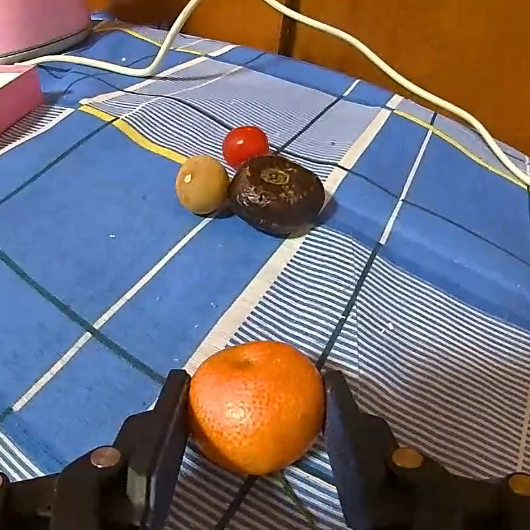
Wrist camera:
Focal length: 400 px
Question: Is the sign of range_to(the red tomato at pixel x=247, y=141) minus range_to(the tangerine at pixel x=258, y=397) positive or negative?
Answer: Positive

Question: If the rule is 'grab the red tomato at pixel x=247, y=141 unless it is farther from the camera than the tangerine at pixel x=258, y=397', should the red tomato at pixel x=247, y=141 be grabbed?
Answer: No

